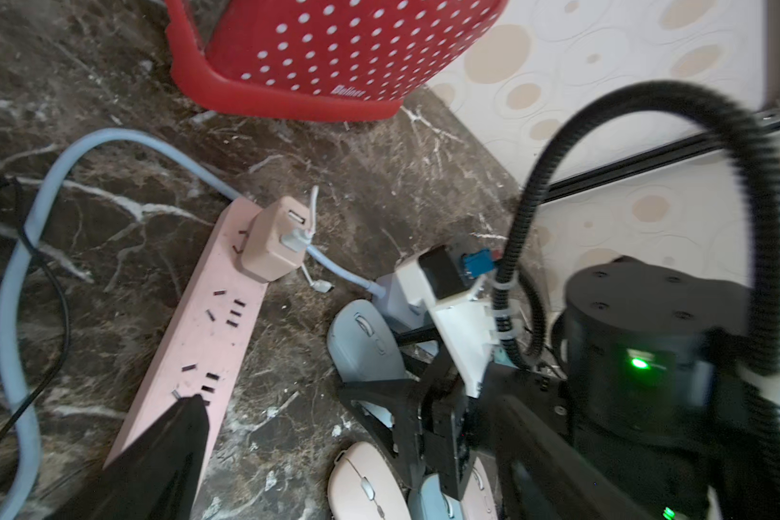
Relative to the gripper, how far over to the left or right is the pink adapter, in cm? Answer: left 4.2
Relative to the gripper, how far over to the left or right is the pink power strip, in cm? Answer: left 8.1
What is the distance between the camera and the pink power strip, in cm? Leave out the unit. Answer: 19.0
